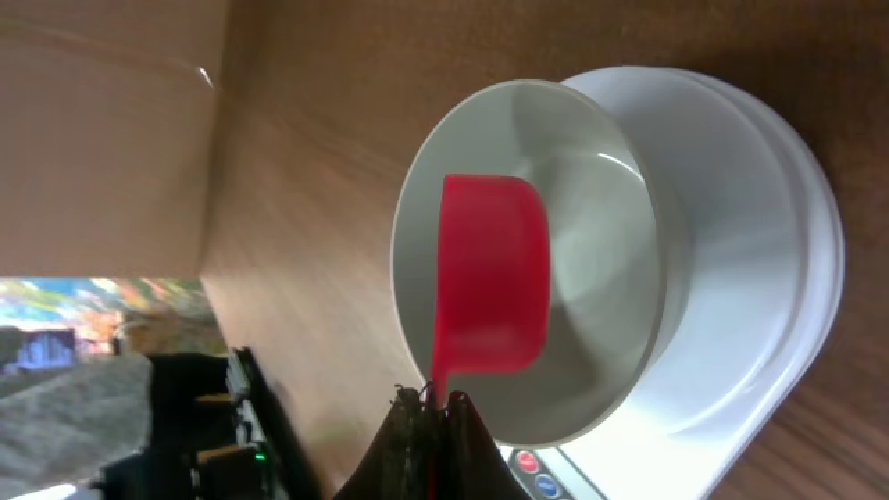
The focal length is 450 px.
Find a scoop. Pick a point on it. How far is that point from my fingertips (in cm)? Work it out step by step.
Where the fingertips would meet: pixel (439, 414), depth: about 9.5 cm
Scoop: pixel (492, 303), depth: about 10.6 cm
Forward = object depth - fingertip depth = 10.6 - 9.5 = 1.1 cm
Right of the fingertips: about 1.2 cm
Down from the fingertips: about -2.2 cm
Distance = sqrt(forward^2 + right^2 + down^2) = sqrt(1.1^2 + 1.2^2 + (-2.2)^2) = 2.7 cm
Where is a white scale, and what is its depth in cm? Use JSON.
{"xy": [717, 145], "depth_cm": 14.0}
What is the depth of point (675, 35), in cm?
19.0
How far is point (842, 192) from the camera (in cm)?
14.7
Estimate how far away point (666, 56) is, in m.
0.193
